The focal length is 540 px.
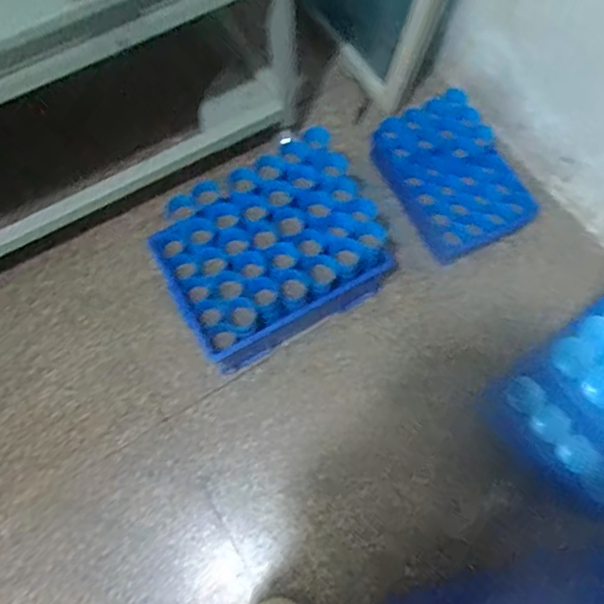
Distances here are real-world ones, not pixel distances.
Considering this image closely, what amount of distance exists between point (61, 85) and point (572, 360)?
1111 millimetres

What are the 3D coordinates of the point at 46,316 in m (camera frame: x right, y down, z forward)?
(-0.654, 0.038, 1.376)

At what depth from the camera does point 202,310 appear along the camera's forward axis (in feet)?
3.994

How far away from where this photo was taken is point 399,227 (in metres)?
1.477

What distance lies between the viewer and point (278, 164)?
4.021 feet

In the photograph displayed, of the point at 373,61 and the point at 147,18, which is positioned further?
the point at 373,61

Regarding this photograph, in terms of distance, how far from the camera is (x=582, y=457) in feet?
3.062

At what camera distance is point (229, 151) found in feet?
5.136

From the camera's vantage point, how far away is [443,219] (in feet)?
4.751

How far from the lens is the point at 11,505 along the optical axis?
118.3cm

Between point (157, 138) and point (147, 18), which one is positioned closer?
point (147, 18)

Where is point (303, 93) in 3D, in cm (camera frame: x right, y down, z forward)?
(0.3, -67.6, 173.6)

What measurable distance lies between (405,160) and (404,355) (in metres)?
0.531

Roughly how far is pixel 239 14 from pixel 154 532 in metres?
1.245

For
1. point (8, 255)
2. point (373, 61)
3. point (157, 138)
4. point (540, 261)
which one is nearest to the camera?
point (8, 255)

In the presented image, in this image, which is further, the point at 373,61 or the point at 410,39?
the point at 373,61

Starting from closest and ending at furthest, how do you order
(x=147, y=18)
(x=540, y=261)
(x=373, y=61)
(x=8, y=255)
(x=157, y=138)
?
(x=147, y=18) → (x=8, y=255) → (x=540, y=261) → (x=157, y=138) → (x=373, y=61)

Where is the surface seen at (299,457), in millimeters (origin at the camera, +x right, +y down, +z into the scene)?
(-6, 352, 1210)

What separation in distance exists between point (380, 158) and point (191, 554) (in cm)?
108.4

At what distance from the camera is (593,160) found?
136.0cm

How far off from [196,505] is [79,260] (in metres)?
0.702

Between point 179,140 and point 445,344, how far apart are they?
36.84 inches

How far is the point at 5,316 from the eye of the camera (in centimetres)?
134.4
